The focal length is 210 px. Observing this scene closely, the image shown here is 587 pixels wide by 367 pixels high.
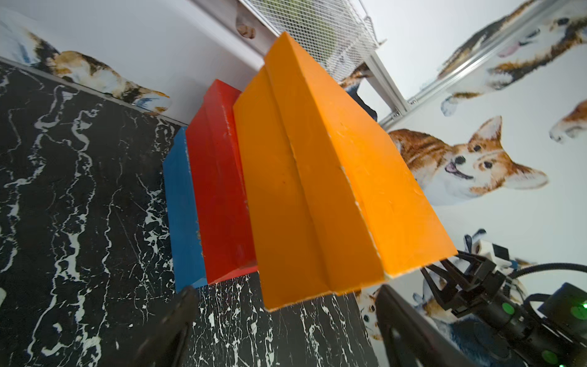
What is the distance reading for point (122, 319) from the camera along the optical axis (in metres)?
0.287

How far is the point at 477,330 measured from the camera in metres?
0.564

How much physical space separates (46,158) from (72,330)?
0.771 ft

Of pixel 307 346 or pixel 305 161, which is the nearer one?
pixel 305 161

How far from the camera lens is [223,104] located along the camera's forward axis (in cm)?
28.4

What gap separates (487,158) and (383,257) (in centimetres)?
69.6

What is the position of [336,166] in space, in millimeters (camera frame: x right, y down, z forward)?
(32, -12, 156)

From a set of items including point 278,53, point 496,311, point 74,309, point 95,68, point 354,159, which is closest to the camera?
point 354,159

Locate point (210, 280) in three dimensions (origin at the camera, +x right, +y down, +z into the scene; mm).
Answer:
(-109, 118, 271)

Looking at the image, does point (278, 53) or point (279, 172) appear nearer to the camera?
point (279, 172)

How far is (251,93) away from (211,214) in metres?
0.157

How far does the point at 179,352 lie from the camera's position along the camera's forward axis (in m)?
0.082

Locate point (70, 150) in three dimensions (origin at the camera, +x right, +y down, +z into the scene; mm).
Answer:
(-366, -50, 330)

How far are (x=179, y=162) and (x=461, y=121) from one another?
2.598ft

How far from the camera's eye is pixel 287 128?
199 millimetres

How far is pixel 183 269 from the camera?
1.090 feet

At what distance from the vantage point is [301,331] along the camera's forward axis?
1.616ft

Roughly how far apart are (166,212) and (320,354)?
0.461 m

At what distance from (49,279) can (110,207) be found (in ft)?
0.363

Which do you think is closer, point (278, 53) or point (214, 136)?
point (278, 53)

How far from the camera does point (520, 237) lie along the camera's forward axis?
53.9 cm

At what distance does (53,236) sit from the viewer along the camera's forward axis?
0.274m

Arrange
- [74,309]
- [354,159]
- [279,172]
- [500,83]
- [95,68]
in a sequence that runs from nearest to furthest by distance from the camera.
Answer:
[354,159] → [279,172] → [74,309] → [95,68] → [500,83]
